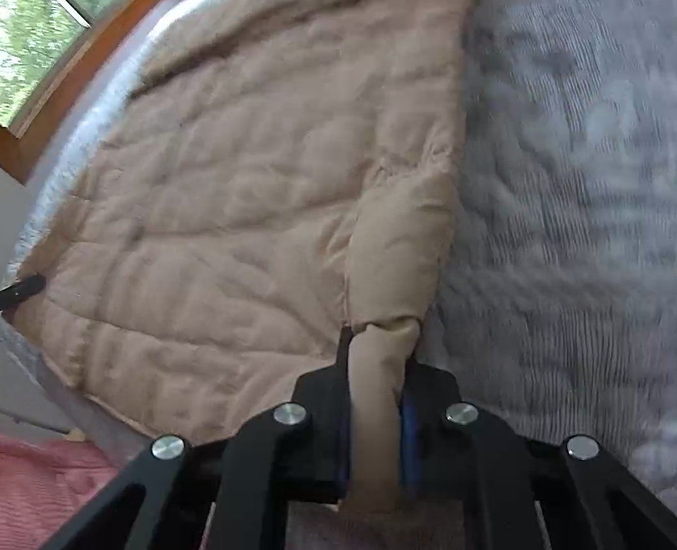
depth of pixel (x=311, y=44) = 0.280 m
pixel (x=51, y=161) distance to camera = 1.206 m
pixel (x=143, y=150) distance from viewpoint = 0.361 m
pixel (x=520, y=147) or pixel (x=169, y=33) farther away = pixel (x=169, y=33)
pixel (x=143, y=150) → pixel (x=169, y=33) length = 0.330 m
